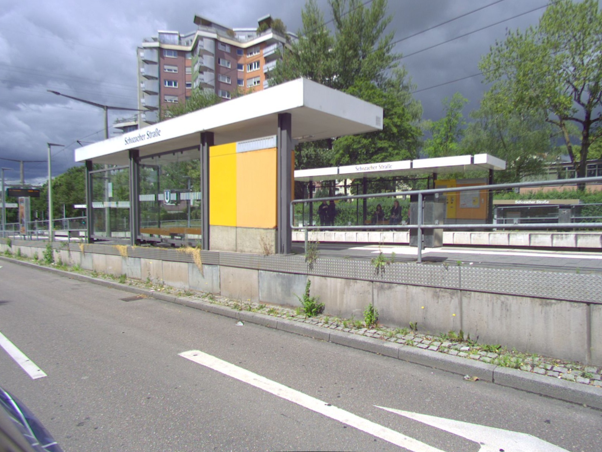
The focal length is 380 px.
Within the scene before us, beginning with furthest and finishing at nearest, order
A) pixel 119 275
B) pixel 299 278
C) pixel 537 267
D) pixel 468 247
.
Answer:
pixel 119 275, pixel 468 247, pixel 299 278, pixel 537 267

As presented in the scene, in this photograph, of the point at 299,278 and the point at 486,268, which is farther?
the point at 299,278

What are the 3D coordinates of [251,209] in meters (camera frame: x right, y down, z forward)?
(-0.89, -0.28, 6.80)

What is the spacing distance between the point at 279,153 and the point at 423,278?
3.19 m

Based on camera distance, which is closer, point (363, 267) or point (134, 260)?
point (363, 267)

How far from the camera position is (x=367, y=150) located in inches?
1361

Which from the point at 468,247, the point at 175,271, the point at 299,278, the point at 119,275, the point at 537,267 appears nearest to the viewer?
the point at 537,267

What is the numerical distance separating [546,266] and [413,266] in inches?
55.6

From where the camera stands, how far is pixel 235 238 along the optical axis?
7.19m

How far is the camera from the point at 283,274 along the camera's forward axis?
6211 millimetres

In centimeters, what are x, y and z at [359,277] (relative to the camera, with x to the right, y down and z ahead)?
(81, 69, 515)

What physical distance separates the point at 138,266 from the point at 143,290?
64.3 inches

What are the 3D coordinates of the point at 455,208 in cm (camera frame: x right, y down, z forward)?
(629, -71, 1500)

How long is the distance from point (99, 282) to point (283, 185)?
696 cm

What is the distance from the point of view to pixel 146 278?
966 cm

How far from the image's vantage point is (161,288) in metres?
8.61

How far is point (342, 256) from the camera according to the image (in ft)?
18.9

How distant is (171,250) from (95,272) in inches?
186

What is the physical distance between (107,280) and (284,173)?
6.98m

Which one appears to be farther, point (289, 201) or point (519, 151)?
point (519, 151)

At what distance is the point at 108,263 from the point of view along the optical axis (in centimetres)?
1150

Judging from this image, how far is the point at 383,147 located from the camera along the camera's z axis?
3454cm

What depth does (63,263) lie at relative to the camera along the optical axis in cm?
1475
